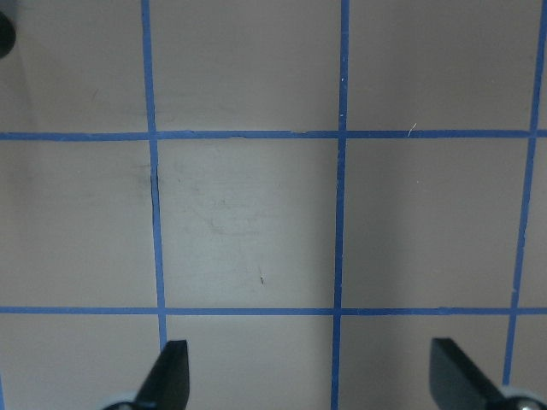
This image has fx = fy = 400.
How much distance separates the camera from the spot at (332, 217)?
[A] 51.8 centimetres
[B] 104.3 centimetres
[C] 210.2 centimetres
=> [A]
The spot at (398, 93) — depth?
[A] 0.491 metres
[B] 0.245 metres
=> [A]
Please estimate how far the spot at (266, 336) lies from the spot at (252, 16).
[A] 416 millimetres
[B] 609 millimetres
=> [A]
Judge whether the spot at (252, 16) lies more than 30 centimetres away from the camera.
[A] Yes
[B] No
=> [A]
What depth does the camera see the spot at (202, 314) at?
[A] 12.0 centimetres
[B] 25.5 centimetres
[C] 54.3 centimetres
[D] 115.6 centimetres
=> [C]
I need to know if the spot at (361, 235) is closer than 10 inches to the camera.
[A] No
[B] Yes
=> [A]
